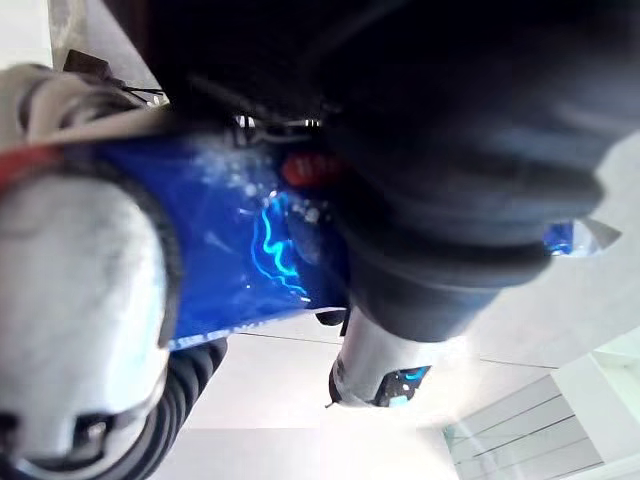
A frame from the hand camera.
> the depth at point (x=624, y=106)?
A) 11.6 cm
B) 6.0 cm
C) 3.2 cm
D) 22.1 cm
B) 6.0 cm
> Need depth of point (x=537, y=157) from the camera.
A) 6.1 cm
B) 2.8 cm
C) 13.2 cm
A) 6.1 cm
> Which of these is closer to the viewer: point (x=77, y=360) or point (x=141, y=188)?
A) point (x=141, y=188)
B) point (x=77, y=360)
A) point (x=141, y=188)
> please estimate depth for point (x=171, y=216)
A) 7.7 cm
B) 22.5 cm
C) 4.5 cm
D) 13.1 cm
A) 7.7 cm
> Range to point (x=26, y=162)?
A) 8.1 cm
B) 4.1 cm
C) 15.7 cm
A) 8.1 cm
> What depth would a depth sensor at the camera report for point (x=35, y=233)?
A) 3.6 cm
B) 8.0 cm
B) 8.0 cm
